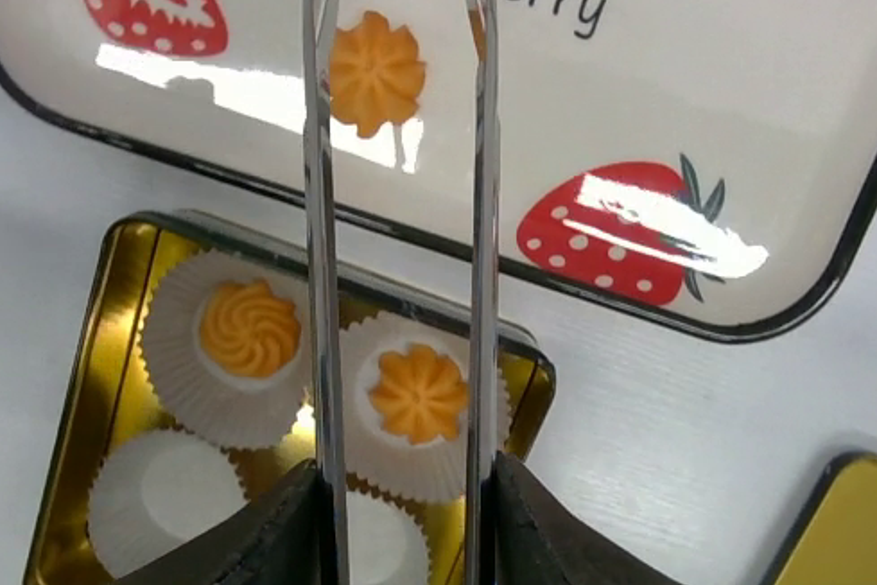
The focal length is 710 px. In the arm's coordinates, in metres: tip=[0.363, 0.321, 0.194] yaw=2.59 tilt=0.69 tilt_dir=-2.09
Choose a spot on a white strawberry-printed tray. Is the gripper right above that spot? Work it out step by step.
White strawberry-printed tray: at (711, 106)
Where the gripper would land: (432, 363)
Error right in the image ≈ 0.111 m
Error up in the image ≈ 0.100 m
Image right, in the arm's axes = (cos(yaw), sin(yaw)) = (cos(2.59), sin(2.59)) = (-0.852, 0.524)
Image up, in the arm's axes = (-sin(yaw), cos(yaw)) = (-0.524, -0.852)
Move = error right × image right + error up × image up = 0.111 × (-0.852, 0.524) + 0.100 × (-0.524, -0.852) = (-0.147, -0.027) m
Target = tip + move = (0.363, 0.321) + (-0.147, -0.027) = (0.216, 0.294) m
Length of the move = √((-0.147)² + (-0.027)²) = 0.149 m
Lined up (within 0.02 m)? 0.149 ≥ 0.02, so no
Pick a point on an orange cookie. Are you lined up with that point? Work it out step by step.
Orange cookie: at (377, 67)
Where the gripper would land: (432, 363)
Error right in the image ≈ -0.019 m
Error up in the image ≈ 0.117 m
Image right, in the arm's axes = (cos(yaw), sin(yaw)) = (cos(2.59), sin(2.59)) = (-0.852, 0.524)
Image up, in the arm's axes = (-sin(yaw), cos(yaw)) = (-0.524, -0.852)
Move = error right × image right + error up × image up = -0.019 × (-0.852, 0.524) + 0.117 × (-0.524, -0.852) = (-0.045, -0.110) m
Target = tip + move = (0.363, 0.321) + (-0.045, -0.110) = (0.318, 0.211) m
Length of the move = √((-0.045)² + (-0.110)²) = 0.119 m
Lined up (within 0.02 m)? 0.119 ≥ 0.02, so no
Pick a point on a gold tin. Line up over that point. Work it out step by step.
Gold tin: at (110, 408)
Where the gripper would land: (432, 363)
Error right in the image ≈ -0.128 m
Error up in the image ≈ -0.013 m
Image right, in the arm's axes = (cos(yaw), sin(yaw)) = (cos(2.59), sin(2.59)) = (-0.852, 0.524)
Image up, in the arm's axes = (-sin(yaw), cos(yaw)) = (-0.524, -0.852)
Move = error right × image right + error up × image up = -0.128 × (-0.852, 0.524) + (-0.013) × (-0.524, -0.852) = (0.116, -0.056) m
Target = tip + move = (0.363, 0.321) + (0.116, -0.056) = (0.479, 0.265) m
Length of the move = √(0.116² + (-0.056)²) = 0.129 m
Lined up before the move (within 0.02 m)? 0.129 ≥ 0.02, so no
